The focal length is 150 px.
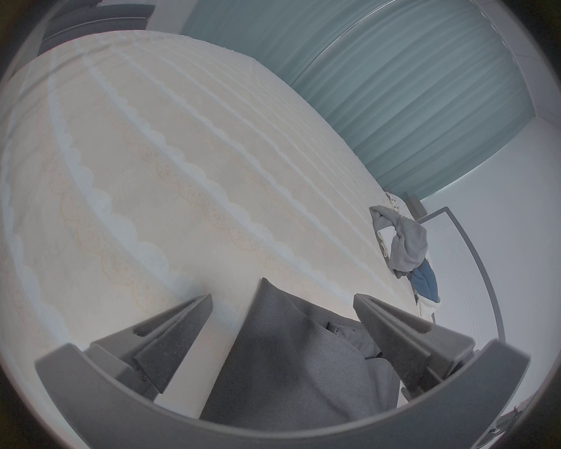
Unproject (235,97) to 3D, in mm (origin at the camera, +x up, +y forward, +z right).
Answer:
(253, 247, -90)

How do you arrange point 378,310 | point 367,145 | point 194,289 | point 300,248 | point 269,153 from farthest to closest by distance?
point 367,145, point 269,153, point 300,248, point 194,289, point 378,310

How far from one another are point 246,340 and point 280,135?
0.322 metres

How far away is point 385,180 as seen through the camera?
4.378ft

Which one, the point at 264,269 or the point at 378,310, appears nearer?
the point at 378,310

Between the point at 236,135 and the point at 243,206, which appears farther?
the point at 236,135

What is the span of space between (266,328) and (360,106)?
1.548 metres

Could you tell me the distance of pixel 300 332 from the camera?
11.2cm

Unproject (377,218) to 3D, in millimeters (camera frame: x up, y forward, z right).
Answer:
(17, 430, 299)

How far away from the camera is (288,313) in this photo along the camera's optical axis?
0.373 feet

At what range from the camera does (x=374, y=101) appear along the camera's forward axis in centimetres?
92.9

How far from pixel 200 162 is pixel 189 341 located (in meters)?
0.146

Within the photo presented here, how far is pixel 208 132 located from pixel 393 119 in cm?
152.7

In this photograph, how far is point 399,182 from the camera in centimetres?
129.0

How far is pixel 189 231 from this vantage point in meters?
0.105

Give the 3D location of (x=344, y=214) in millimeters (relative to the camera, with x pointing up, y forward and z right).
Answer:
(20, 298, 129)

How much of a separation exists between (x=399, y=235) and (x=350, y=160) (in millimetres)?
484

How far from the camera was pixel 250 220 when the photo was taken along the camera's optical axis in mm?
145

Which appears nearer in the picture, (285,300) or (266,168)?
(285,300)

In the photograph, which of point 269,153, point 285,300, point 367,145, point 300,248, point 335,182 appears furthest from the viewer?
point 367,145

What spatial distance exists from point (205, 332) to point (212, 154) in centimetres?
16.3

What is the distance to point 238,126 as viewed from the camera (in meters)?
0.205

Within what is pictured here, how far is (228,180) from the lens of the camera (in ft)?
0.490
